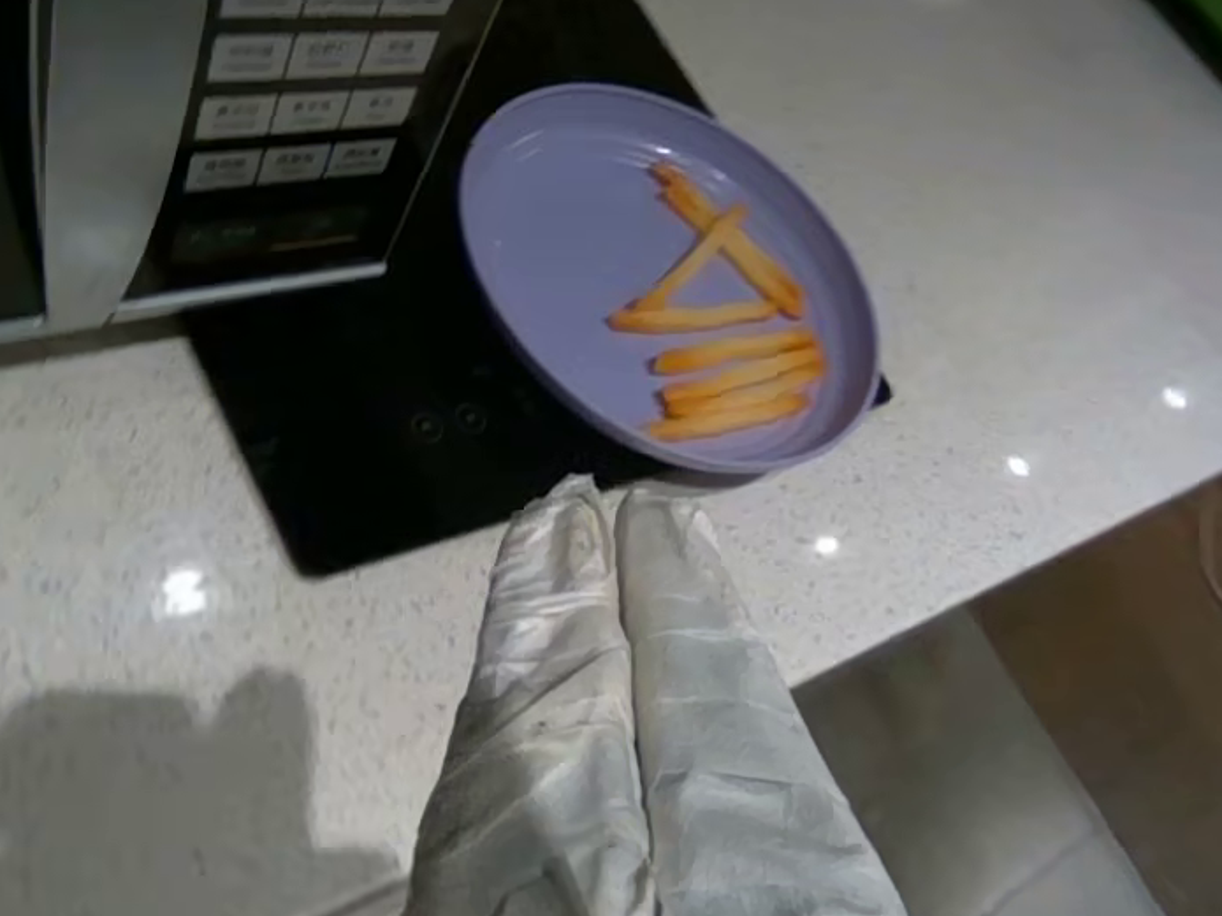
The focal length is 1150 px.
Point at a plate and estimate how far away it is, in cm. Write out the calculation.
Pixel: (577, 234)
Endpoints: (497, 110), (833, 446)
Apparent size = sqrt((833 - 497)**2 + (446 - 110)**2) = 475 px
Real size ~ 19.4 cm
Depth = focal length * real size / apparent size = 1150 * 19.4 / 475 = 47.0 cm
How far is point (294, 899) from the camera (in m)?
0.342
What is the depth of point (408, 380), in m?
0.429
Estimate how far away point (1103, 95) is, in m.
0.771
